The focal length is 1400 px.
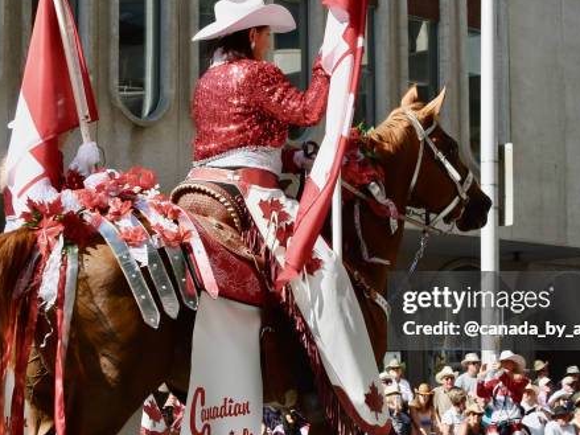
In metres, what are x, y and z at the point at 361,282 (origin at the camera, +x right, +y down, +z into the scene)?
(0.42, 0.38, 8.19)

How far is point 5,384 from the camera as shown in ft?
22.3

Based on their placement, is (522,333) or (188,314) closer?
(188,314)

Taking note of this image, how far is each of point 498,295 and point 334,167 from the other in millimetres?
7963

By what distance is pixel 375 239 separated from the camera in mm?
8547

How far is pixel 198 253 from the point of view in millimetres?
7114

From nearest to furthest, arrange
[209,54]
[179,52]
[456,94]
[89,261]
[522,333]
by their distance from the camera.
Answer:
[89,261]
[209,54]
[522,333]
[179,52]
[456,94]

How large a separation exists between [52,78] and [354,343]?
8.23 ft

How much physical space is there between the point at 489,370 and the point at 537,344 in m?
6.48

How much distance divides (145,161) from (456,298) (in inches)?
250

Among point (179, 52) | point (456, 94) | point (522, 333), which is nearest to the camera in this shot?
point (522, 333)

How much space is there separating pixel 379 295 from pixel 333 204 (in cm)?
67

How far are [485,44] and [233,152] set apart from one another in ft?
25.7

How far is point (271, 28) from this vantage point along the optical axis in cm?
809

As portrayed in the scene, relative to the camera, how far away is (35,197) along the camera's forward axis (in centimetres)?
781

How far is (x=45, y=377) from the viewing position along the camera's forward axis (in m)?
6.96

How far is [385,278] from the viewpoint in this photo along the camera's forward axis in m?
8.58

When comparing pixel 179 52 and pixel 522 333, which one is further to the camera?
pixel 179 52

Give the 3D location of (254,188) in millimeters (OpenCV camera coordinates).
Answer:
(-196, -160, 7720)

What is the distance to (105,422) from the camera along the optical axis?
6835mm

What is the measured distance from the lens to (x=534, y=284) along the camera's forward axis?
1216 inches

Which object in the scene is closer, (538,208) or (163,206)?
(163,206)

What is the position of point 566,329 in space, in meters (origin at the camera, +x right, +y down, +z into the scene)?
(4.85, 1.97, 24.60)
